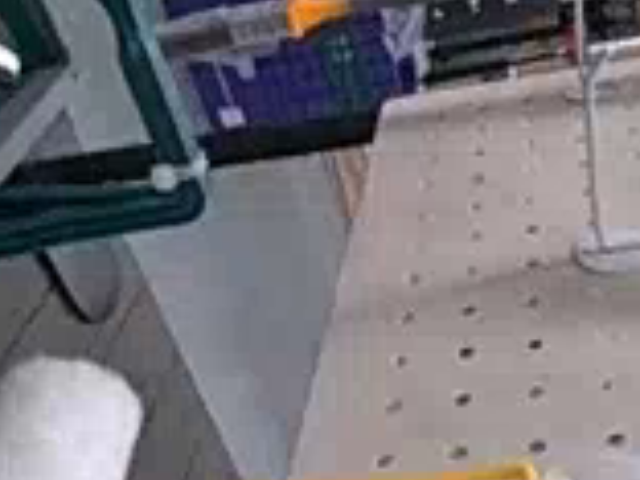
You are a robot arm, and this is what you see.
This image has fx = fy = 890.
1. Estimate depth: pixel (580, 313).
14.6 in.
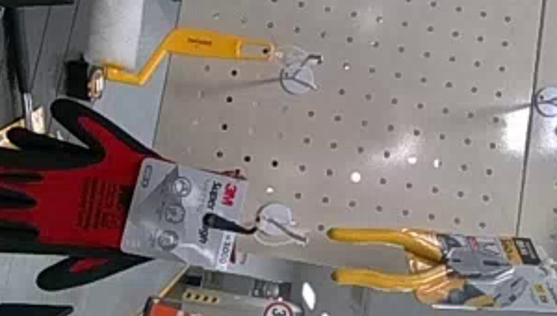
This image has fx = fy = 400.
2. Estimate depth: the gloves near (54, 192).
11.9 in.
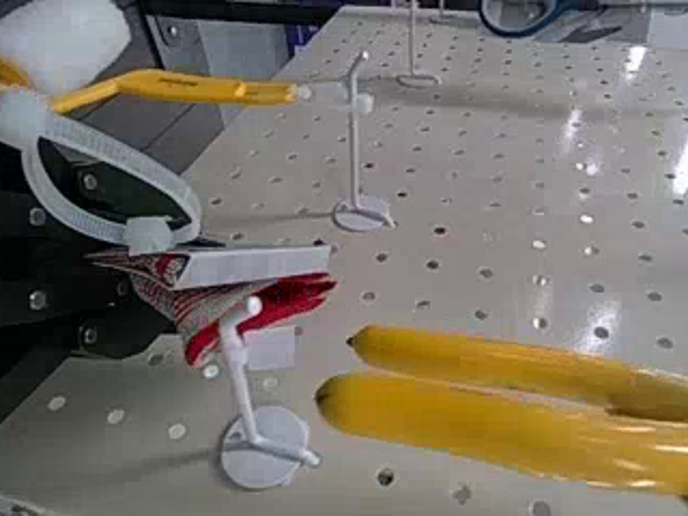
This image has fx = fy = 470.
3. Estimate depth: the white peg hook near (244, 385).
5.8 in.
